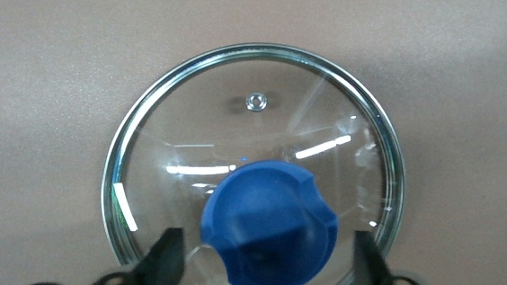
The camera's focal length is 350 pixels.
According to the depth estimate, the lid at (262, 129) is 20.4 cm from the camera.
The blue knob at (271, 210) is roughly 5.2 cm across.
